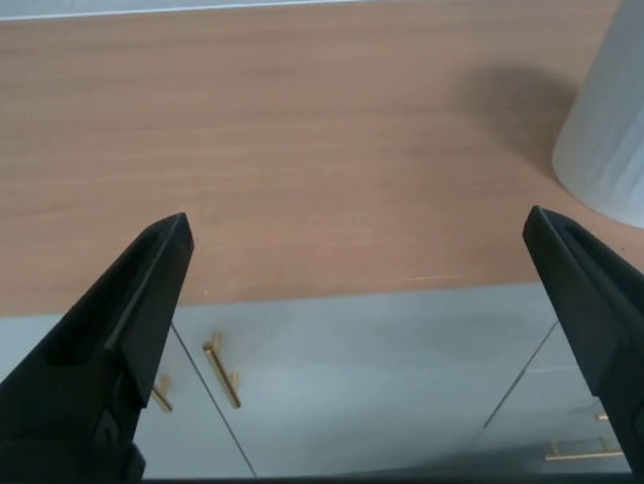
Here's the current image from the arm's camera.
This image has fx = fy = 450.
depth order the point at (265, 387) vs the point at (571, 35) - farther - The point at (571, 35).
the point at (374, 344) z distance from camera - 41.7 centimeters.
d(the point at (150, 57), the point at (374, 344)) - 46.6 centimeters.
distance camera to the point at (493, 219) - 41.0 centimeters.
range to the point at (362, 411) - 56.3 centimeters.
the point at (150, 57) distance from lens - 59.2 centimeters.
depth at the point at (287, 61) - 58.7 centimeters.
